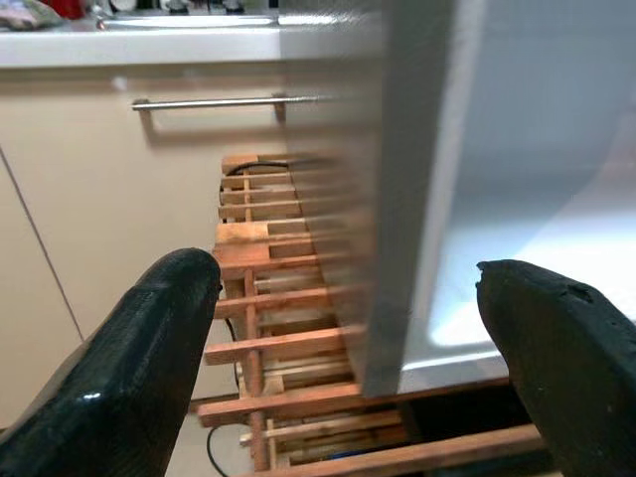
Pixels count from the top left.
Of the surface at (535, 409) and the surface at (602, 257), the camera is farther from the surface at (602, 257).
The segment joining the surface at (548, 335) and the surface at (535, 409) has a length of 1.8 cm.
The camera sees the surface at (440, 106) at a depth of 15.4 cm.
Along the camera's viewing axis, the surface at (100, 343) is 6.2 cm out.
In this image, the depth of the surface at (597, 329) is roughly 6.6 cm.
